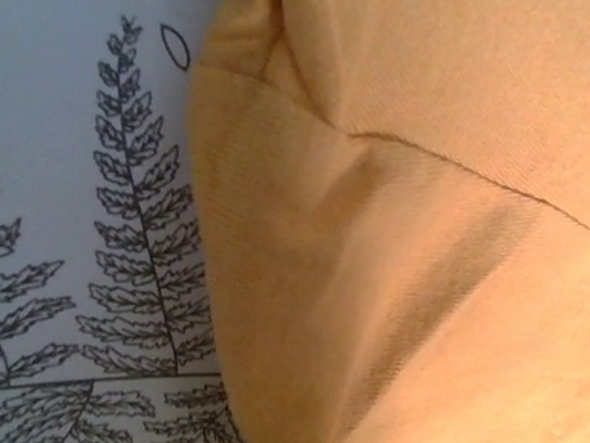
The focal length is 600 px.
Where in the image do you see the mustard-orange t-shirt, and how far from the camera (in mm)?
(477,218), 97 mm

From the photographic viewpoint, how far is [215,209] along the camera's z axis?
2.93 inches

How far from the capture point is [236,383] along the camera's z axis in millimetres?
82

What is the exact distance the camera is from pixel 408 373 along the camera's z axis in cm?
10.0

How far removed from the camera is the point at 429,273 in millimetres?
96

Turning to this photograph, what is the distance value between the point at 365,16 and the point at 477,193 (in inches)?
1.38

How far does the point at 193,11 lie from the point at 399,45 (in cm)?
2.7

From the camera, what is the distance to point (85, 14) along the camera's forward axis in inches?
2.43

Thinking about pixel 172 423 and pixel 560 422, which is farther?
pixel 560 422

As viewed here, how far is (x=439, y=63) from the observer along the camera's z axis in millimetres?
84

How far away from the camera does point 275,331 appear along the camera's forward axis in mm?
81

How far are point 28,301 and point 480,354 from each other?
7.9cm

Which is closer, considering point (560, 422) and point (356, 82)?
point (356, 82)

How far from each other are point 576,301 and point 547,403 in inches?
1.00

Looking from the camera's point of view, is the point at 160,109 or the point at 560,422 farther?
the point at 560,422

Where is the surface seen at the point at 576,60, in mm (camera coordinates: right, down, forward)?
(45, -26, 99)

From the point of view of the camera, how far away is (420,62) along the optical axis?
8.2 centimetres

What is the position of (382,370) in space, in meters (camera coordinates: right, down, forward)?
(0.014, 0.024, 0.096)
